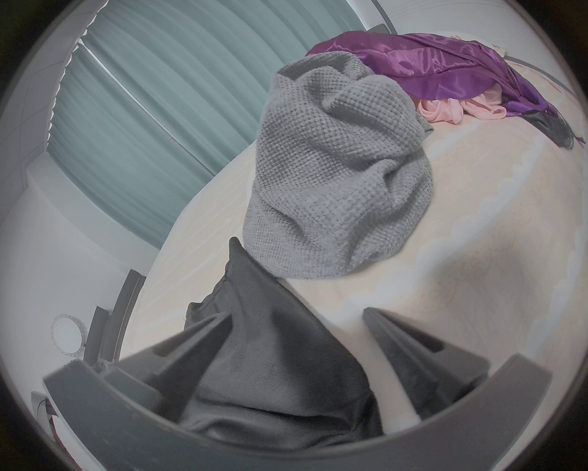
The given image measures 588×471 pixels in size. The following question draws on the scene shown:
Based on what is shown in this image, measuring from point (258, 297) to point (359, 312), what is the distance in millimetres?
74

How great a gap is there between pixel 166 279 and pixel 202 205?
331mm

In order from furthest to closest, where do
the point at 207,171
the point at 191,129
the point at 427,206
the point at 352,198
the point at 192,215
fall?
the point at 207,171 → the point at 191,129 → the point at 192,215 → the point at 427,206 → the point at 352,198

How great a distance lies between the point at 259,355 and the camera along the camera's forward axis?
3.44 inches

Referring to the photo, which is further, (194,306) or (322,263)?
(194,306)

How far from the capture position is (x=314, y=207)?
0.261 feet

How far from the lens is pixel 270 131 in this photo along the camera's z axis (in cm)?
9.2

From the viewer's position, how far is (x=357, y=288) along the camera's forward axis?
0.093 meters

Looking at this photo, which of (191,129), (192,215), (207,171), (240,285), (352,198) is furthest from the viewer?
(207,171)

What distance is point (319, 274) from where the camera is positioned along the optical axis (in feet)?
0.283

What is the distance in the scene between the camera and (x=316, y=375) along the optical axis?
6.4 cm

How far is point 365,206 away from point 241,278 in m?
0.121

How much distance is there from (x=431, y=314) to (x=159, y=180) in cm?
203.5

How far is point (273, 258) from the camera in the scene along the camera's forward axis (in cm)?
12.3

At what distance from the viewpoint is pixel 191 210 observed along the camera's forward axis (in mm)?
764

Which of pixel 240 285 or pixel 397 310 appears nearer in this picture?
pixel 397 310

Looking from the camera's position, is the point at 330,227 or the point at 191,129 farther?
the point at 191,129

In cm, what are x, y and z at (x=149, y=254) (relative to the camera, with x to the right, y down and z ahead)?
(-235.4, 30.9, 201.3)

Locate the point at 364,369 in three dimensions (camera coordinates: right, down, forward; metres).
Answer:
(0.037, 0.070, 0.063)

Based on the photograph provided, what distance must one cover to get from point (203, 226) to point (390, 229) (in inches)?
17.29

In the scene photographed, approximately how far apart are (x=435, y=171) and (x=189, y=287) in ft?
1.208

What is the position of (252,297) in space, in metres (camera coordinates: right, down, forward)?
(-0.033, 0.050, 0.120)

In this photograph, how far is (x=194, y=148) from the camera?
1137mm
